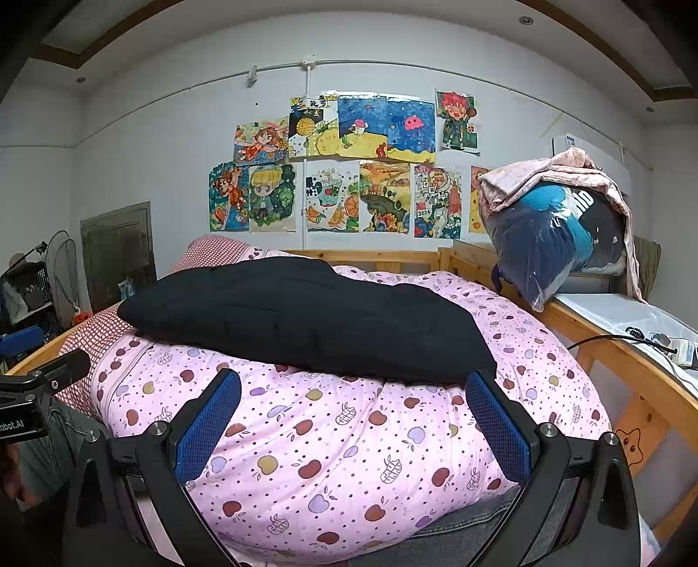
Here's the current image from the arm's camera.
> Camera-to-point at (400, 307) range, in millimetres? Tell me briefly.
354 millimeters.
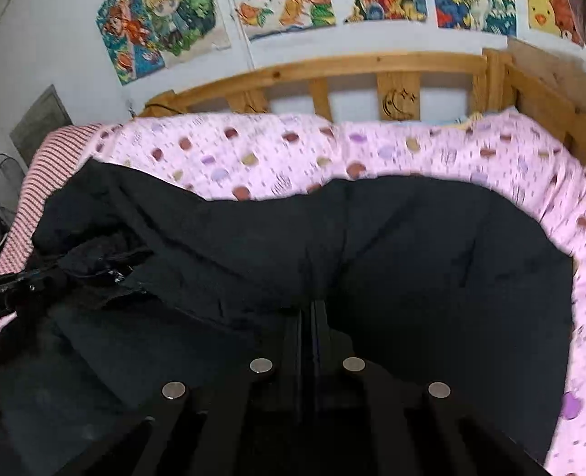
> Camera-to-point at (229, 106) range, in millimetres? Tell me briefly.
792 millimeters.
